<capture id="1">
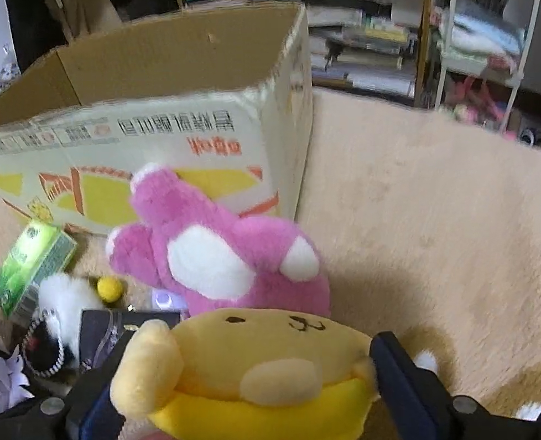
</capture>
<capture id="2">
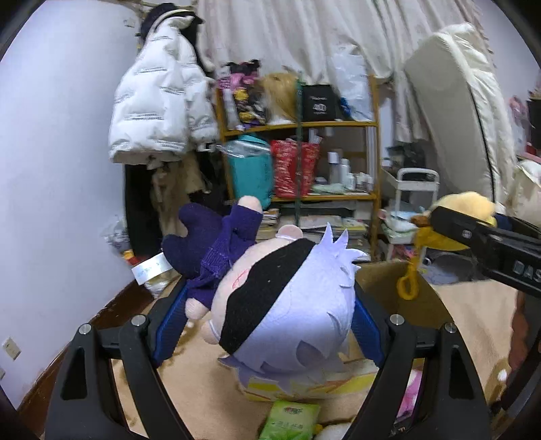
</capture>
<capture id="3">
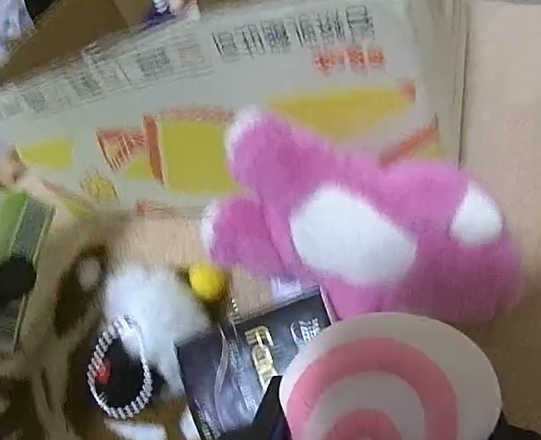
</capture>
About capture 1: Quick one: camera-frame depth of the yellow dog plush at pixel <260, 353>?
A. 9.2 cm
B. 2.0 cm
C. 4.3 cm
A
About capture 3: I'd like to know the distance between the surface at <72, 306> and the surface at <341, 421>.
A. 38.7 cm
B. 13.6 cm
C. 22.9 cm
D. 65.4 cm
C
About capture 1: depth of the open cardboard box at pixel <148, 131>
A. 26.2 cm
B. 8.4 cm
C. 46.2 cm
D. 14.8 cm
D
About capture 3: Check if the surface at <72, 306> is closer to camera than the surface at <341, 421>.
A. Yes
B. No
B
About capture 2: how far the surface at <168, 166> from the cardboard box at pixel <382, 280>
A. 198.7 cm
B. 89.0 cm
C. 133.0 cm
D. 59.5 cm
B
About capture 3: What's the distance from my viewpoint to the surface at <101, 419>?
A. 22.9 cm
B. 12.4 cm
A
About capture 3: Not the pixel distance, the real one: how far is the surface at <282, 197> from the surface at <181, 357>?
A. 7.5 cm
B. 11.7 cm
A
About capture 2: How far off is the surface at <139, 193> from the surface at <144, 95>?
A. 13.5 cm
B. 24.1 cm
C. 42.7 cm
C
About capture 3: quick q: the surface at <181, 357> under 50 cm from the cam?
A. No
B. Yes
B
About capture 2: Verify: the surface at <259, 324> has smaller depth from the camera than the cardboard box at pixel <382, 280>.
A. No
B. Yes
B
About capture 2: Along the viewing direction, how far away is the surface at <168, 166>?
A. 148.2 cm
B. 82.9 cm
B
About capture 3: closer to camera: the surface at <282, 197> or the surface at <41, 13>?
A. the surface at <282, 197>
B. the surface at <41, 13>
A
